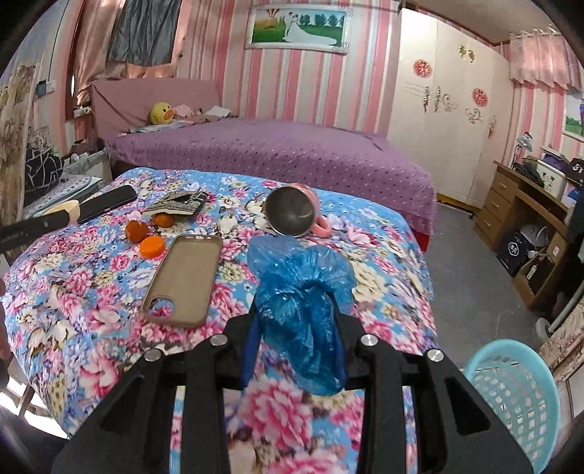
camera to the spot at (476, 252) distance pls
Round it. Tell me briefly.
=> The distance from the camera to the spot at (476, 252) is 135cm.
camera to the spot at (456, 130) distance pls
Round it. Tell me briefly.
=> The distance from the camera to the spot at (456, 130) is 171cm.
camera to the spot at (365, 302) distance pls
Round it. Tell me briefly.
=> The distance from the camera to the spot at (365, 302) is 24cm.
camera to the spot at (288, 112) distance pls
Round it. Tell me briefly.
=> The distance from the camera to the spot at (288, 112) is 257cm.
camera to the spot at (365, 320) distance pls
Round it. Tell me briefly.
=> The distance from the camera to the spot at (365, 320) is 22cm.
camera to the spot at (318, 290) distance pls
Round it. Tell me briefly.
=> The distance from the camera to the spot at (318, 290) is 11cm.
